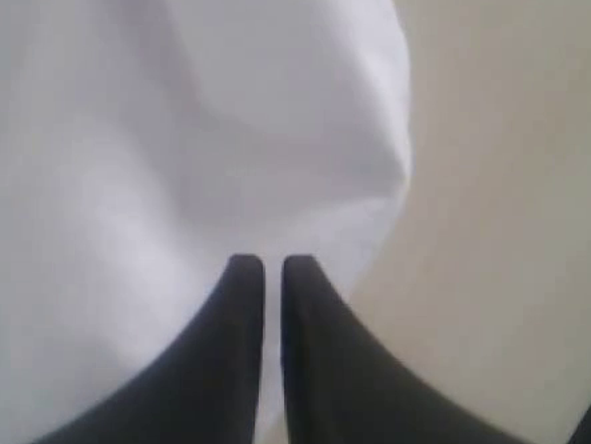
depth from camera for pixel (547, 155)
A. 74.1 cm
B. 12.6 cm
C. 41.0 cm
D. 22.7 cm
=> D
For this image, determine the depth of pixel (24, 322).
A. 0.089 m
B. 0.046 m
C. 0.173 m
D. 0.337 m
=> C
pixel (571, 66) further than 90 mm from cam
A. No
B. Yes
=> B
